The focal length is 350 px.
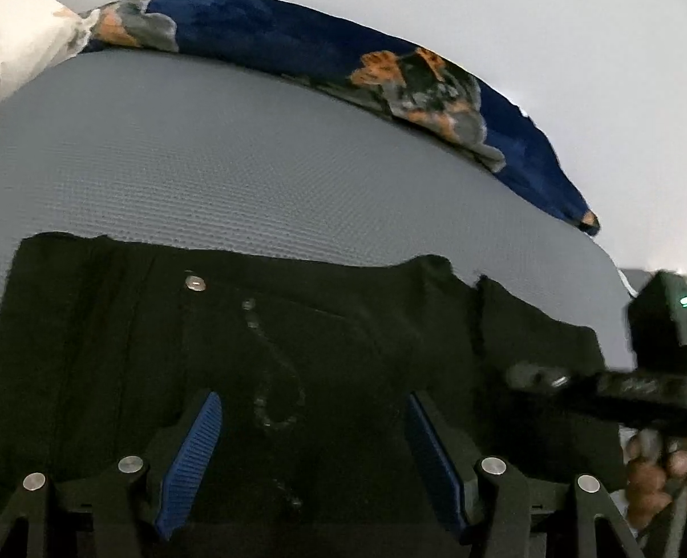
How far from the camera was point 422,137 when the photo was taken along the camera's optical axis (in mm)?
499

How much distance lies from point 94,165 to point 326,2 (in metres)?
0.42

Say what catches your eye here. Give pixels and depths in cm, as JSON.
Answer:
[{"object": "black pants", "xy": [251, 373], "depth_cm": 17.5}, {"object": "grey bed", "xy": [251, 161], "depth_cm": 29.3}]

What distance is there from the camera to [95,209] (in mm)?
199

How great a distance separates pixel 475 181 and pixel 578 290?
23.4cm

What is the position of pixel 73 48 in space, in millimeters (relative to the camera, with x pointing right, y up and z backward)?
(-360, 335, -296)

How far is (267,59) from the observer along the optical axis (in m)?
0.40

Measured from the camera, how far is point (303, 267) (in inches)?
8.97

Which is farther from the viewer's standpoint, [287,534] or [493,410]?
[493,410]

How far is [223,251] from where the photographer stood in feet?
0.68

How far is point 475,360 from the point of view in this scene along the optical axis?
0.823 feet

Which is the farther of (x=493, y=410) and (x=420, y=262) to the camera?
(x=420, y=262)

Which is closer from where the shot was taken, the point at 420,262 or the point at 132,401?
the point at 132,401

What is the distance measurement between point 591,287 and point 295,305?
54.9 cm

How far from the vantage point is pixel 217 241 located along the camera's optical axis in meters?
0.23

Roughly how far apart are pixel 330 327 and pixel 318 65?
37.7 centimetres

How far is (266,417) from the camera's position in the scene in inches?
6.49

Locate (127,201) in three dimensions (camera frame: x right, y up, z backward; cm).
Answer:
(-15.4, 5.9, -21.4)
